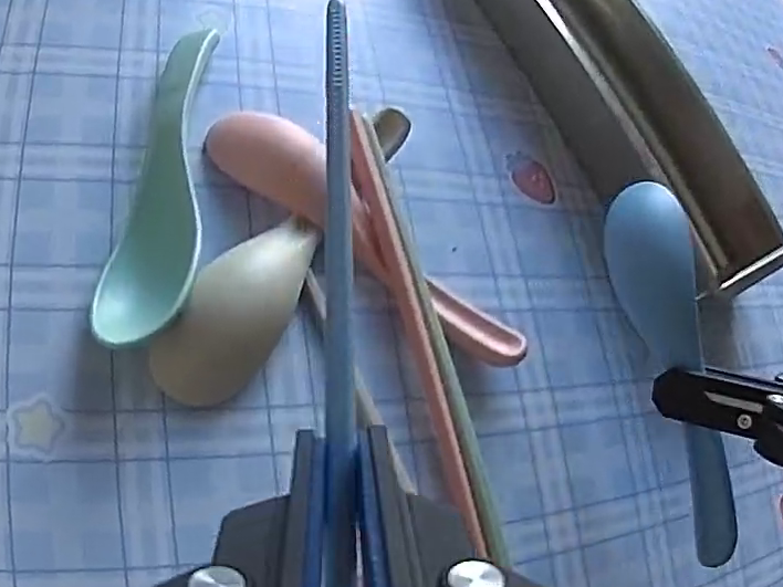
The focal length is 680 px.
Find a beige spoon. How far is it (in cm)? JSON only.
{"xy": [233, 321], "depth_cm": 22.1}
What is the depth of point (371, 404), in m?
0.238
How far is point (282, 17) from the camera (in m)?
0.308
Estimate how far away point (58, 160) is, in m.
0.238
